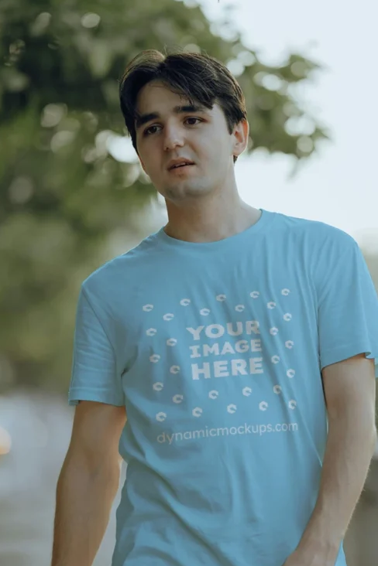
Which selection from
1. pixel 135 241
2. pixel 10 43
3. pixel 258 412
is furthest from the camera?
pixel 135 241

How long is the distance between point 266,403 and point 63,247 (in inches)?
467

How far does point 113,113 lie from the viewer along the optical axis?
597 cm

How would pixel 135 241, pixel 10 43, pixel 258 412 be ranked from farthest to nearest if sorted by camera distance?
1. pixel 135 241
2. pixel 10 43
3. pixel 258 412

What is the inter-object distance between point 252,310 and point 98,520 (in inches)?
25.5

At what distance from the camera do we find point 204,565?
2.61 metres

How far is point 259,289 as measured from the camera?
272 cm

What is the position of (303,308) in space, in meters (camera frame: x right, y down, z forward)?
(0.25, 0.06, 2.71)

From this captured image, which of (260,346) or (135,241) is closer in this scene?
(260,346)

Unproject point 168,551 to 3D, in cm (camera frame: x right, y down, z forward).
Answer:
(-4, 58, 263)

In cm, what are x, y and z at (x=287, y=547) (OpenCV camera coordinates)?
(21, 56, 259)

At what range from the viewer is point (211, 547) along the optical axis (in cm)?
260

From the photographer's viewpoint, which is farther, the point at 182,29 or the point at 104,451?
the point at 182,29

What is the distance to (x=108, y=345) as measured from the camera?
287 centimetres

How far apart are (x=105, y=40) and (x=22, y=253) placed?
8.05m

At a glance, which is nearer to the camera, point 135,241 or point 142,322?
point 142,322

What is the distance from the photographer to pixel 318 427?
2694 mm

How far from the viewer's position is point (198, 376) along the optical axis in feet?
8.77

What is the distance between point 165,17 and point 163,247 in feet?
10.5

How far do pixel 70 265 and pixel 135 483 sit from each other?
12679mm

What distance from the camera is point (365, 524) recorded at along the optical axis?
19.9 feet

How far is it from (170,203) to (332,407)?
64 centimetres

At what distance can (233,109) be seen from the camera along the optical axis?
2.94 metres
